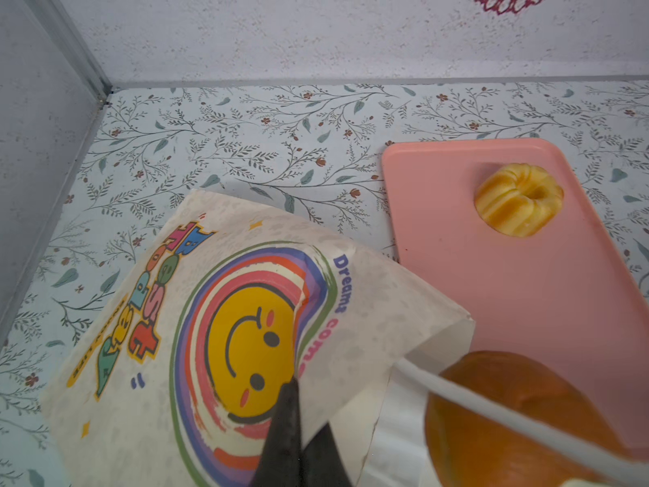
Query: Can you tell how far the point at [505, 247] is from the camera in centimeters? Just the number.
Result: 38.2
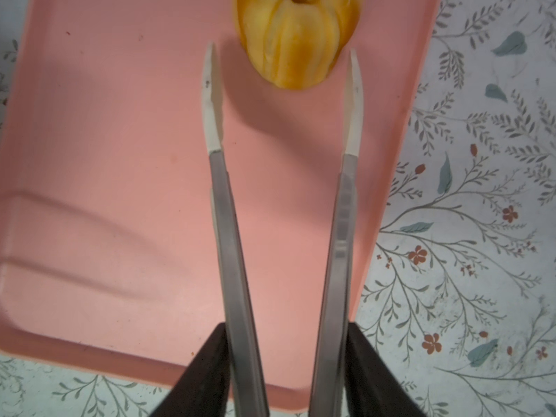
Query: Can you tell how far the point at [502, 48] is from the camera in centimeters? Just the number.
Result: 18.5
